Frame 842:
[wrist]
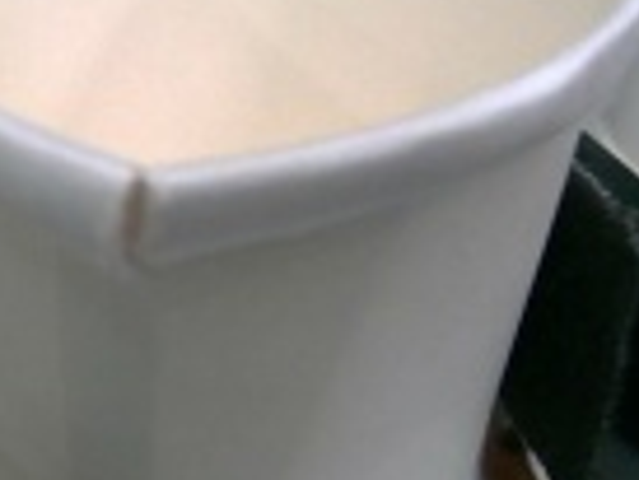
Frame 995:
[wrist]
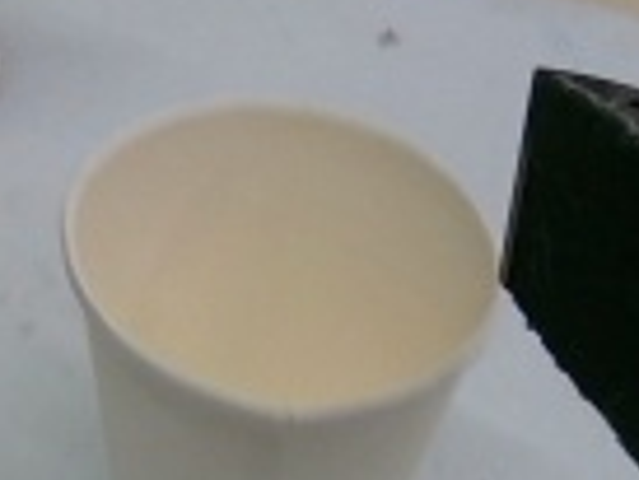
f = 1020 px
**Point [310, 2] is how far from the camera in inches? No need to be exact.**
approx. 17 inches

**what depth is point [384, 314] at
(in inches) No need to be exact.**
approx. 8 inches

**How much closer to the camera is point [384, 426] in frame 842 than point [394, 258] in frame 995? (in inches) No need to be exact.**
5 inches

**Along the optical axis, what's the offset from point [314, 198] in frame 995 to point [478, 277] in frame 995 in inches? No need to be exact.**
approx. -1 inch

